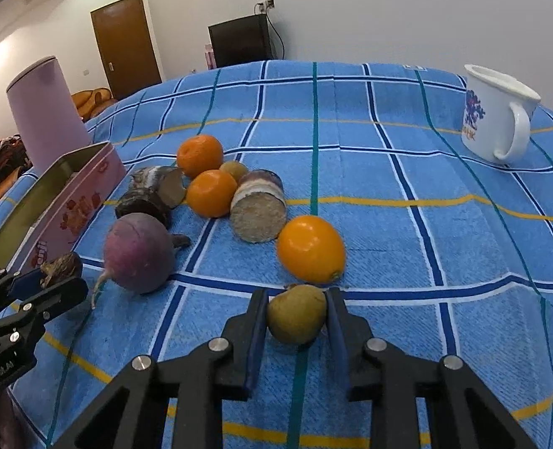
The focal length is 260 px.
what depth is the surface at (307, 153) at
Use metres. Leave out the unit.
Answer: 0.244
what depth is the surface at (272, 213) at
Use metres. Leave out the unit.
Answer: 0.162
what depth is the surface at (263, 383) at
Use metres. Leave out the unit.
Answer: 0.106
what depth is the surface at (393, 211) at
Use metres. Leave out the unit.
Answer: 0.174
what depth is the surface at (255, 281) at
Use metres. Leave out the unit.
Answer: 0.151
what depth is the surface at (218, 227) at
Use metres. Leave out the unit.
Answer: 0.189
